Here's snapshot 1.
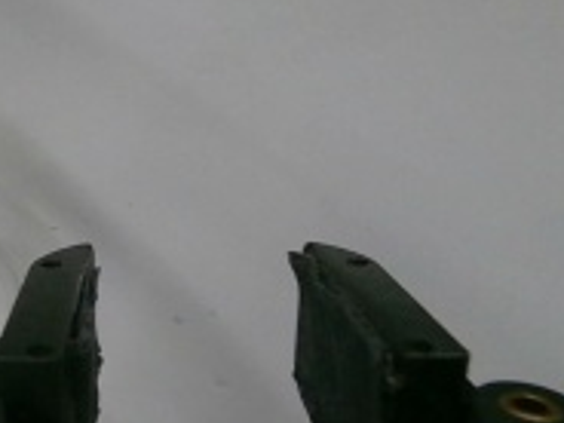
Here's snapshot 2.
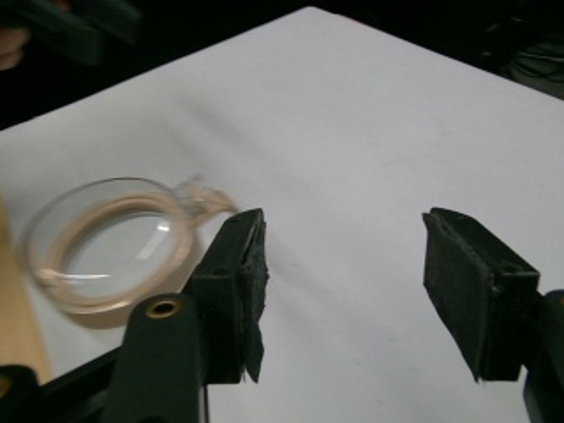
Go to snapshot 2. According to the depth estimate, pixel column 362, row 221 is 30.9 centimetres from the camera.
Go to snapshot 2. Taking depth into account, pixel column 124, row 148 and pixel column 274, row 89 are 18.3 centimetres apart.
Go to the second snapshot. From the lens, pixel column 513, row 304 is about 6.5 centimetres away.
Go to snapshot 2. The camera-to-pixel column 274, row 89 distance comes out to 46.4 centimetres.
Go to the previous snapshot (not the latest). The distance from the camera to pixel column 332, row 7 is 26.6 centimetres.
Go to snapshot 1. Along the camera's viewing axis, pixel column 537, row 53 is 25.1 centimetres out.
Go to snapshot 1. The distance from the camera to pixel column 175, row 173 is 21.7 centimetres.
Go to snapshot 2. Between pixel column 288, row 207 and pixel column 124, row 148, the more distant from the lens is pixel column 124, row 148.
